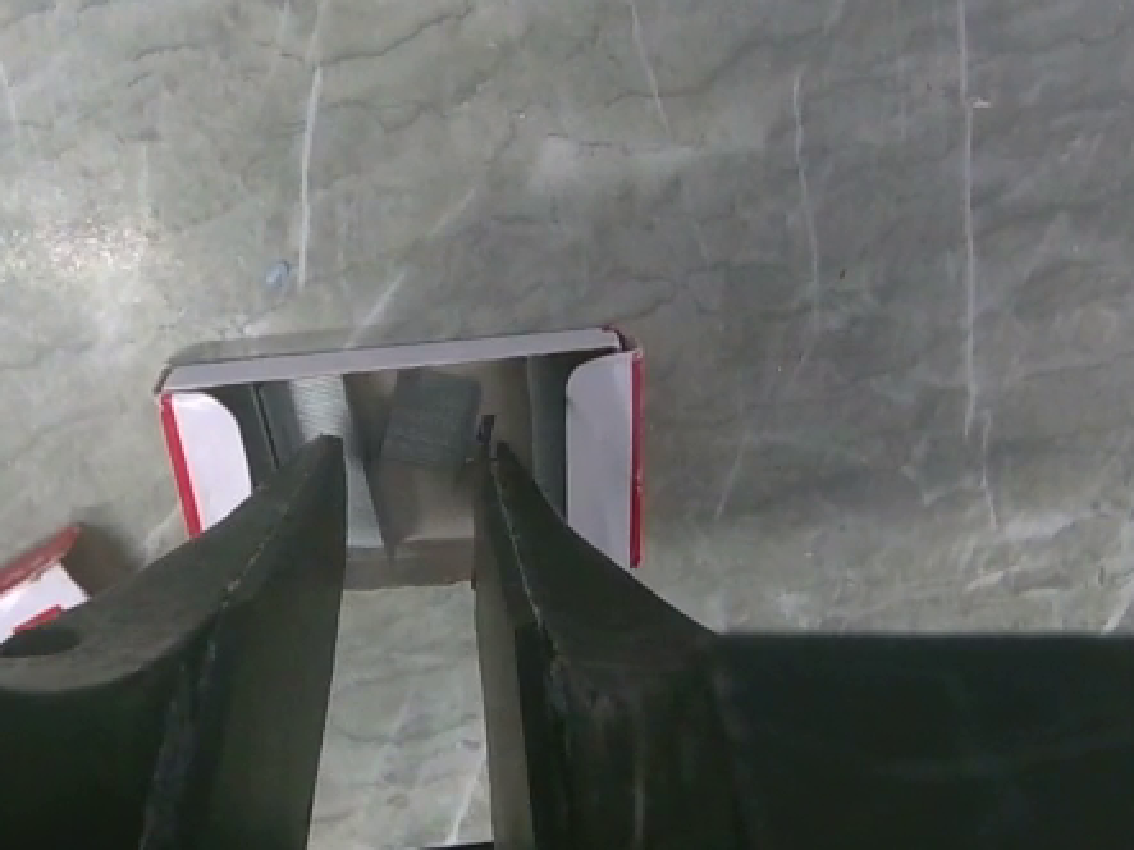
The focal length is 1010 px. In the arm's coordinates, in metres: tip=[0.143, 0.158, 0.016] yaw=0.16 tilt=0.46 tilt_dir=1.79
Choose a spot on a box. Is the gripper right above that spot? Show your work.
Box: at (410, 408)
Going straight down, the gripper lands at: (411, 438)
Offset right in the picture ~ 0.000 m
Offset up in the picture ~ 0.005 m
Picture right, in the arm's axes = (cos(yaw), sin(yaw)) = (cos(0.16), sin(0.16)) = (0.987, 0.159)
Picture up, in the arm's axes = (-sin(yaw), cos(yaw)) = (-0.159, 0.987)
Move = offset right * picture right + offset up * picture up = 0.000 * (0.987, 0.159) + 0.005 * (-0.159, 0.987) = (-0.001, 0.005) m
Target = tip + move = (0.143, 0.158) + (-0.001, 0.005) = (0.142, 0.163) m
Distance to move = sqrt((-0.001)**2 + 0.005**2) = 0.005 m
Lined up (within 0.02 m)? 0.005 < 0.02, so yes
